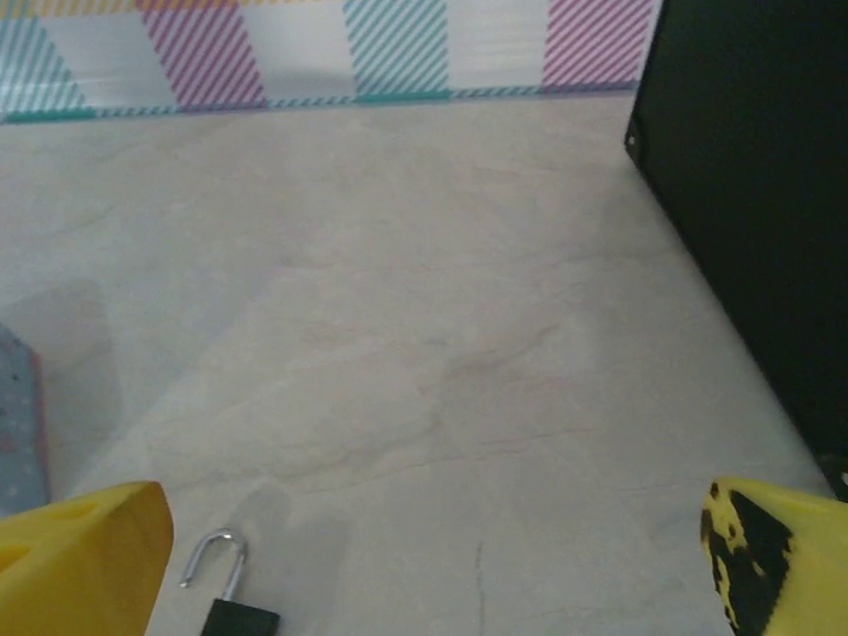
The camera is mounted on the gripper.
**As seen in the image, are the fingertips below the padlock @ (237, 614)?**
no

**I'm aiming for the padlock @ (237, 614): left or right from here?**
left

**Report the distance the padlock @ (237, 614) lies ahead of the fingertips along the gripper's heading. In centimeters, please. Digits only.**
8.8

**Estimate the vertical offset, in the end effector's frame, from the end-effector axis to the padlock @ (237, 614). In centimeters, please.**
down: 16.0

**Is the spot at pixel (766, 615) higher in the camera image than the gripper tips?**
no

